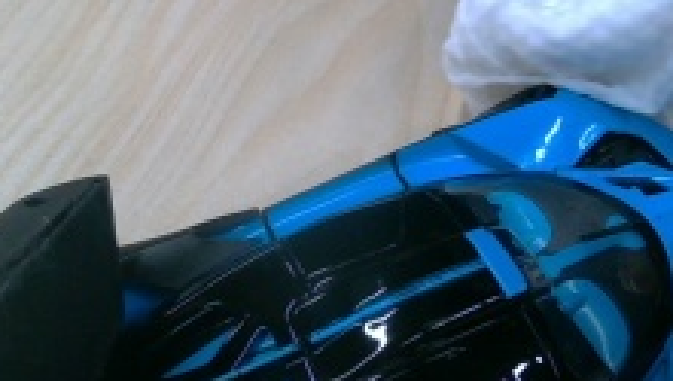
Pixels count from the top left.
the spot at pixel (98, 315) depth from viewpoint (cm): 8
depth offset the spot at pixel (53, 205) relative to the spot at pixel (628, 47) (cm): -4
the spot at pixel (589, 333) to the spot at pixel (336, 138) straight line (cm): 7
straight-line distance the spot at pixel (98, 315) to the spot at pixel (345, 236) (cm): 4
